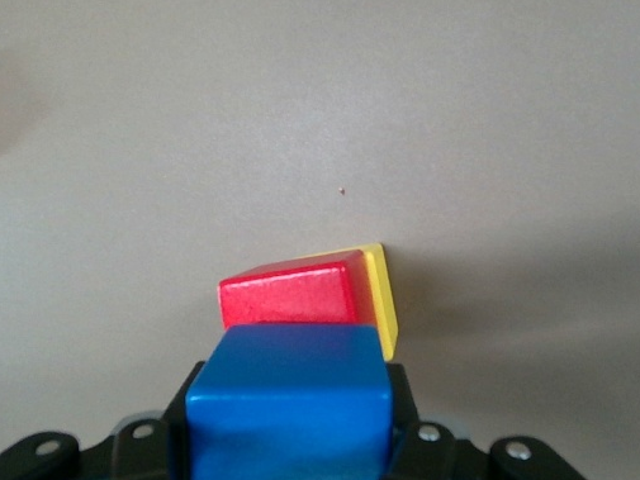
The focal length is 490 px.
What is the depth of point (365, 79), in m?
0.263
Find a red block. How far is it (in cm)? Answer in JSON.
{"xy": [322, 289], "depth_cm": 16.2}
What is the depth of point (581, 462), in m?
0.249
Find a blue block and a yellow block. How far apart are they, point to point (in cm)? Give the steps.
Blue block: pixel (288, 405), depth ~ 11.3 cm
Yellow block: pixel (384, 302), depth ~ 22.9 cm
Difference across the image ~ 3.4 cm
Depth difference = 22.9 - 11.3 = 11.6 cm
Straight-line distance = sqrt(difference across the image**2 + depth difference**2) = sqrt(3.4**2 + 11.6**2) = 12.1 cm
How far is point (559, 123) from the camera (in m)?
0.245
